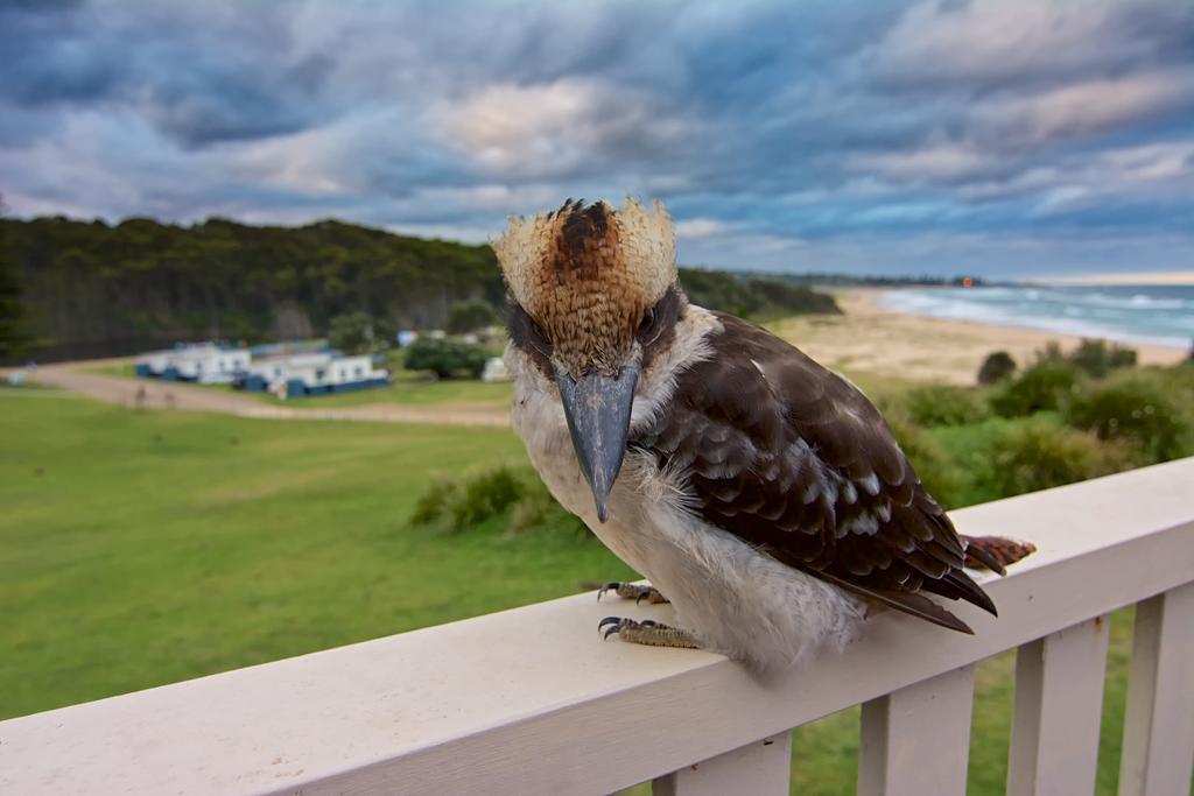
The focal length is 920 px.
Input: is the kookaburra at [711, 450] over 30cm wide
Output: No.
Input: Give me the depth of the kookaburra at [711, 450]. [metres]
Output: Approx. 0.398m.
